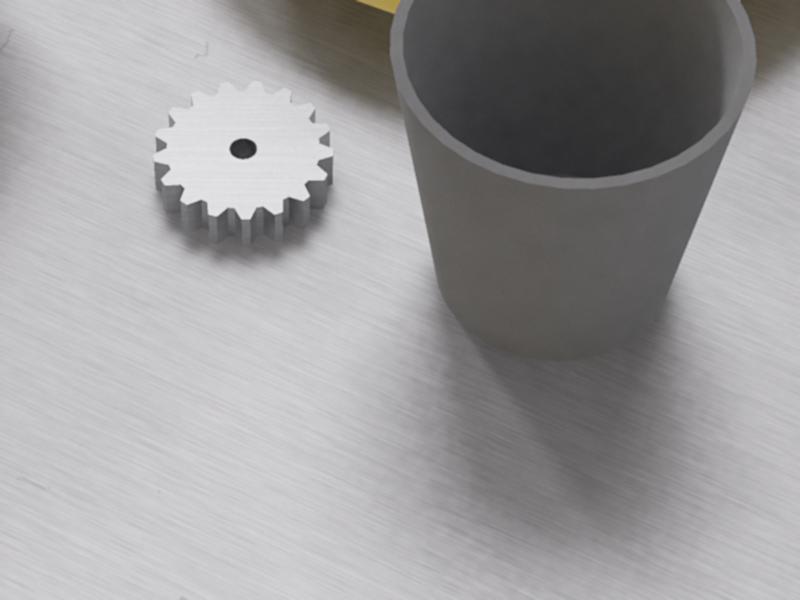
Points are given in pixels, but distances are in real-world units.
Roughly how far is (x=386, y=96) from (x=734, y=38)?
12.5 cm

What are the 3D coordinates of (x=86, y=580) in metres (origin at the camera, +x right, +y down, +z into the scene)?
(-0.074, 0.067, 0.783)

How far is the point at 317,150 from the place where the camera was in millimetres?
849

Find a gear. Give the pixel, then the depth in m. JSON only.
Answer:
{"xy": [243, 163], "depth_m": 0.846}

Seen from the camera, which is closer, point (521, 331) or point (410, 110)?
point (410, 110)

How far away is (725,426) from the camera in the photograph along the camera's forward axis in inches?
32.03

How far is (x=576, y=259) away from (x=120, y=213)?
5.31 inches

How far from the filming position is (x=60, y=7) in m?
0.893

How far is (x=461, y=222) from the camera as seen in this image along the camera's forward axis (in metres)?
0.783

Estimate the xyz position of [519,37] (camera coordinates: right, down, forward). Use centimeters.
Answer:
(3.0, -6.5, 82.3)

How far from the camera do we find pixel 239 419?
0.812m

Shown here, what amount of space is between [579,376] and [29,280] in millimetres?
141

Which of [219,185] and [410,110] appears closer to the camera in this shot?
[410,110]

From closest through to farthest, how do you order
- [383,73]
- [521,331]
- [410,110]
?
1. [410,110]
2. [521,331]
3. [383,73]

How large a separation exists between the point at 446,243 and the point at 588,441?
0.198 ft

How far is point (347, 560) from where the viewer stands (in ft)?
2.584

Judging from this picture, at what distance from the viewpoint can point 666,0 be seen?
80.5 cm

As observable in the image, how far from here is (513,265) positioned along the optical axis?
2.580ft
